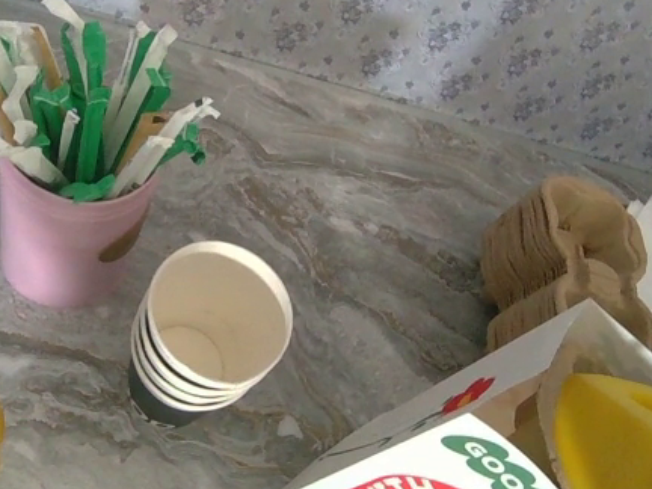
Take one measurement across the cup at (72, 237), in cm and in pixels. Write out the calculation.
Actual size ≈ 9.4 cm
Edges: (0, 229), (133, 244)
Size in the image = √((133 - 0)² + (244 - 229)²) = 134 px
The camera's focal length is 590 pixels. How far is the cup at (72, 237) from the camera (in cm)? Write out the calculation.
Distance from the camera = focal length × actual size / size in the image = 590 × 9.4 / 134 = 41.4 cm
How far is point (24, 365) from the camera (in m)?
0.44
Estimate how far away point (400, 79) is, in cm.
77.0
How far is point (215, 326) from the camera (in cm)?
43.1
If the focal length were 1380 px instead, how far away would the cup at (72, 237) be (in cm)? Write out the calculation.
Distance from the camera = focal length × actual size / size in the image = 1380 × 9.4 / 134 = 96.8 cm
